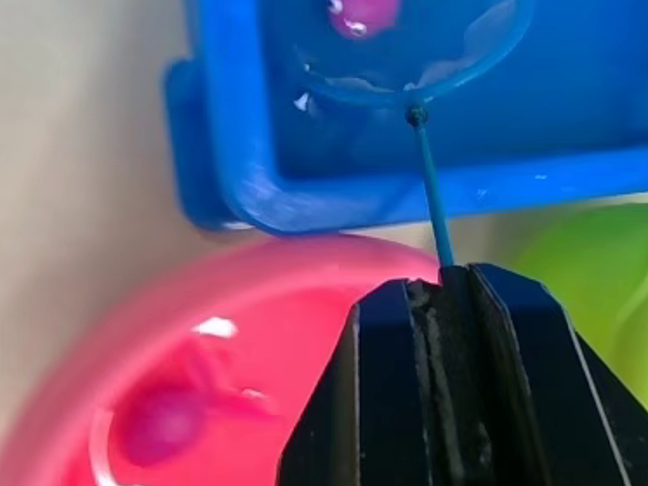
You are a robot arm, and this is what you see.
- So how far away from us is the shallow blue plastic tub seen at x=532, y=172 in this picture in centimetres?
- Roughly 15.2 cm
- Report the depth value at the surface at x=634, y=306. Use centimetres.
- Roughly 15.4 cm
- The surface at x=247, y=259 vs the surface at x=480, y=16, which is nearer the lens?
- The surface at x=247, y=259
